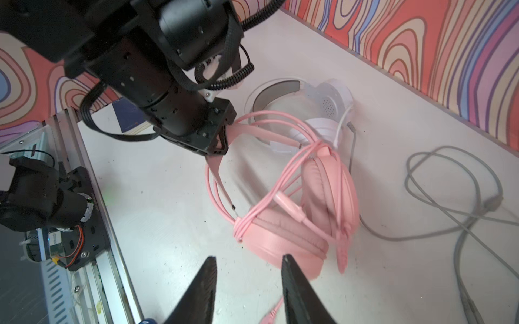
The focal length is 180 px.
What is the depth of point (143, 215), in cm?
36.5
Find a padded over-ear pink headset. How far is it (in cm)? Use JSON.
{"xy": [274, 233], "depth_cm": 18.6}
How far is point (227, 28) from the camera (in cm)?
13.6
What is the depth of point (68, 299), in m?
0.310
